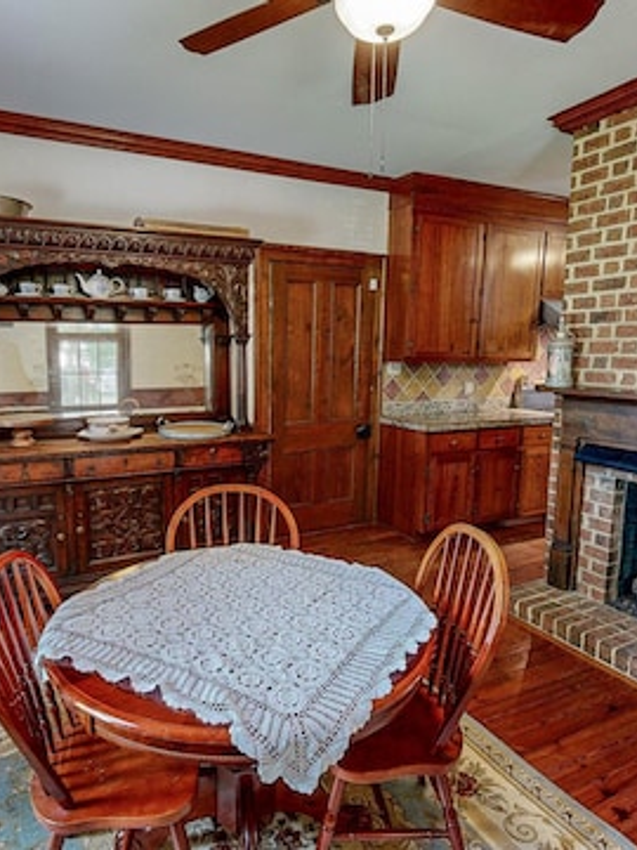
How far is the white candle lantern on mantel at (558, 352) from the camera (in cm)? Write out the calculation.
Endpoints: (563, 315), (560, 388)
Physical span: about 37.5 cm
Span in the image = sqrt((563 - 560)^2 + (388 - 315)^2) = 73 px
Focal length: about 580 px
Depth = focal length * physical span / span in the image = 580 * 37.5 / 73 = 297.9 cm
